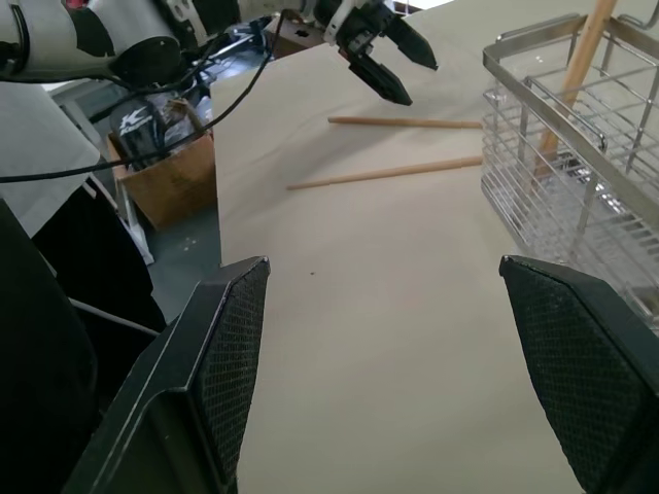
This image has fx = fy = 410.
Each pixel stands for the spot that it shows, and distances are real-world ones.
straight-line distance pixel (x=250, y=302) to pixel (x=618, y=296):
0.068m
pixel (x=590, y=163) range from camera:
0.192m
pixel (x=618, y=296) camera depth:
0.070m
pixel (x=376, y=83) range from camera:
0.450m
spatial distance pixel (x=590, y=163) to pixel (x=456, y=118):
0.298m
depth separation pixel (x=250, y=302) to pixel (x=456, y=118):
0.384m
